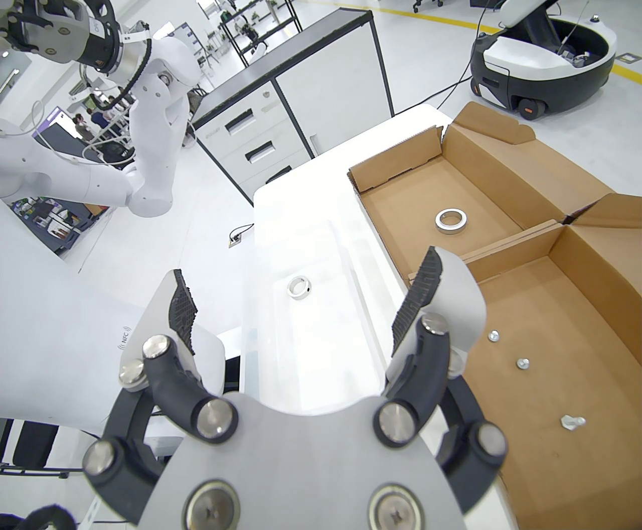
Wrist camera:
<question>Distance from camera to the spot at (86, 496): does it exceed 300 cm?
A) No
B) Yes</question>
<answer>A)</answer>
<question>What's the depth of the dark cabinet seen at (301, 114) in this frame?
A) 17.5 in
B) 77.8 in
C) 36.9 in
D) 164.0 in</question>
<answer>C)</answer>
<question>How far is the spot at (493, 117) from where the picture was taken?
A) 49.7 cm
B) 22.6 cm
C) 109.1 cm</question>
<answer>A)</answer>
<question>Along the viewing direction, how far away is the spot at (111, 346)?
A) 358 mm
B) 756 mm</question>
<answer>A)</answer>
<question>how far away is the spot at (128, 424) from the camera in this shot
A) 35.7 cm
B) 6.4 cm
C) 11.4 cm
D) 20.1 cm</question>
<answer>B)</answer>
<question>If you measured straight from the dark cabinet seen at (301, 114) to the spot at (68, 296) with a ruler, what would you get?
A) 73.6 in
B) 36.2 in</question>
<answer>B)</answer>
